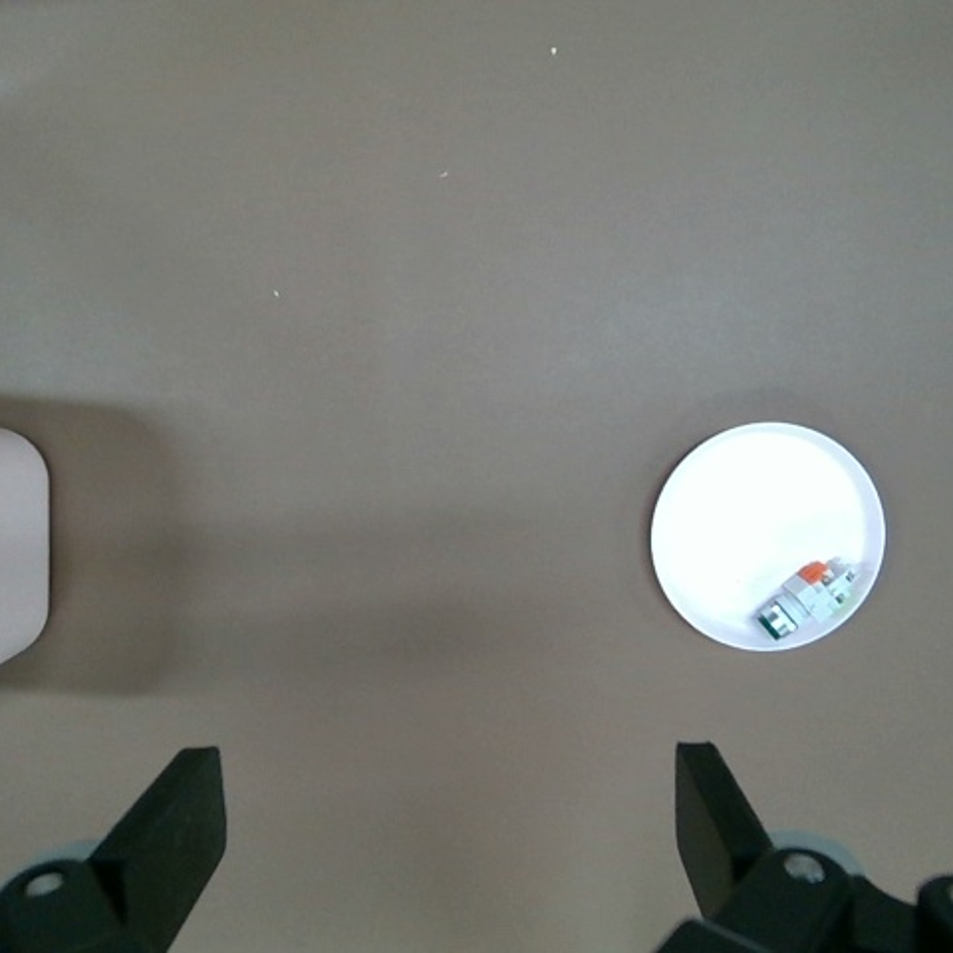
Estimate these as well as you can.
<question>Compared to 8 cm, is the white plate at [767, 497] wider?</question>
<answer>yep</answer>
<question>Depth to the white plate at [767, 497], please.</question>
<answer>62.0 cm</answer>
